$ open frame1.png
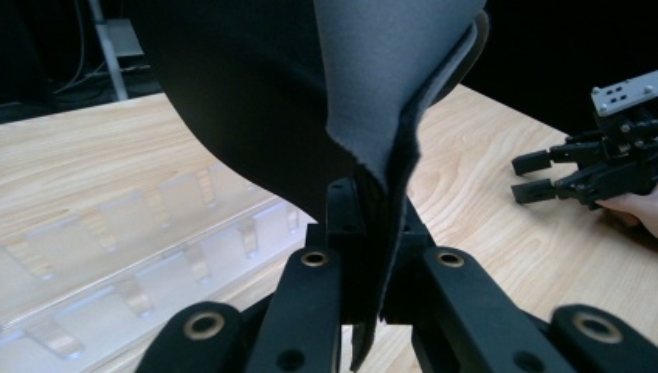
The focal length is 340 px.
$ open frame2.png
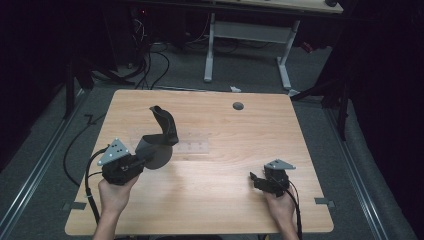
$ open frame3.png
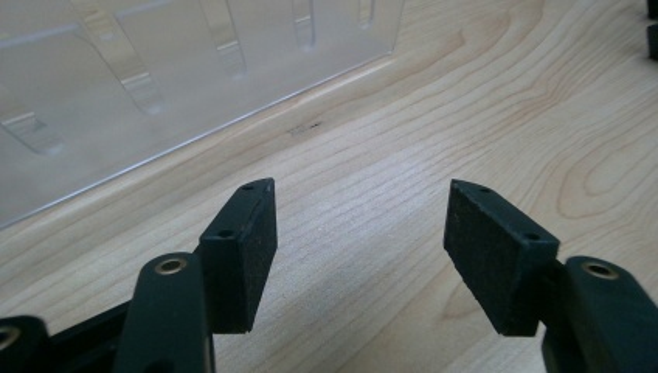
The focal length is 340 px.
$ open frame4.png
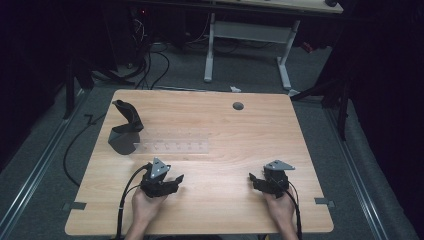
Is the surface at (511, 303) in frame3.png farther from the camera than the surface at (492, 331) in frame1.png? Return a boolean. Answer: true
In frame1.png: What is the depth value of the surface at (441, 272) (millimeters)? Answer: approx. 70 mm
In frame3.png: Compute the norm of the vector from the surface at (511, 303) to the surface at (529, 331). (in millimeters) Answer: approx. 9 mm
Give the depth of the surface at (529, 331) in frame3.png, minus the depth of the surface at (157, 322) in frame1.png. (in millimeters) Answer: -214 mm
